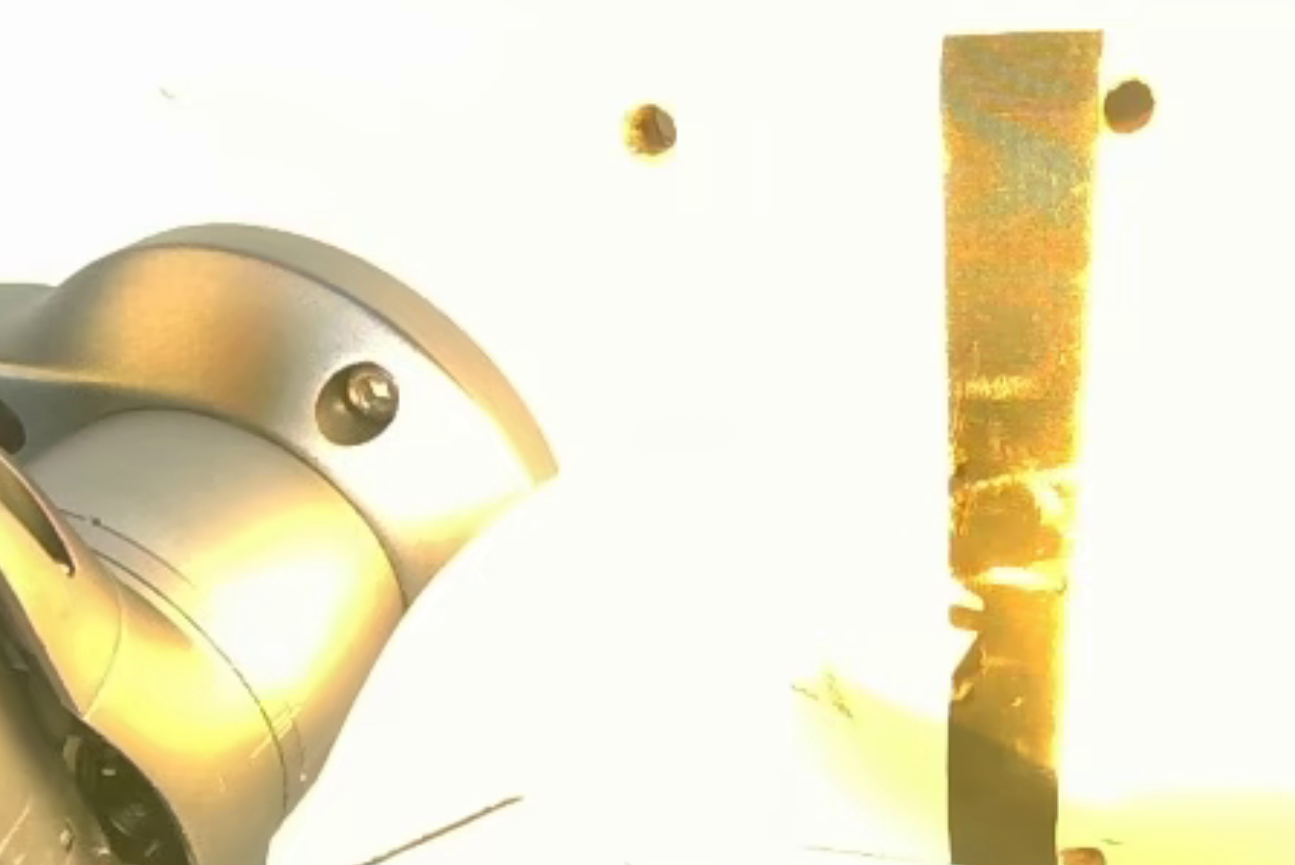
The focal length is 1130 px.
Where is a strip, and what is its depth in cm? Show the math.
Location: (1016, 449)
Edges: (950, 449), (1078, 453)
Size in pixels = sqrt((1078 - 950)^2 + (453 - 449)^2) = 128 px
Physical size: about 1.9 cm
Depth = focal length * physical size / size in pixels = 1130 * 1.9 / 128 = 16.8 cm
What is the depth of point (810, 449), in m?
0.18
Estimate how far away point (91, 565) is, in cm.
14.2
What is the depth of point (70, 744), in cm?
13.4
